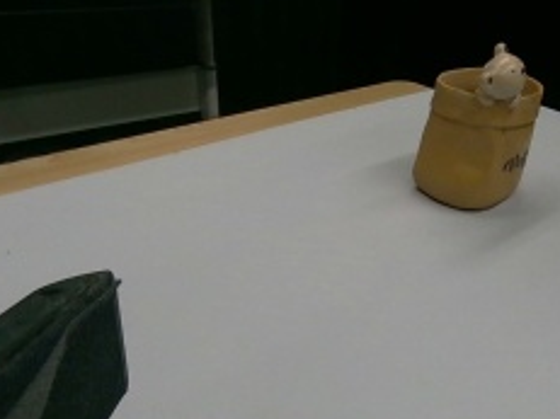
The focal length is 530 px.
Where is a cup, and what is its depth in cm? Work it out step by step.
Position in the image: (473, 146)
Opposite edges: (458, 209), (501, 42)
Apparent span = √((501 − 458)² + (209 − 42)²) = 172 px
True span ≈ 10.7 cm
Depth = focal length × true span ÷ apparent span = 530 × 10.7 ÷ 172 = 33.0 cm
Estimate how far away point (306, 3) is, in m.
2.101
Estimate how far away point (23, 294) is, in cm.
26.7
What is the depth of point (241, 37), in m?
1.962
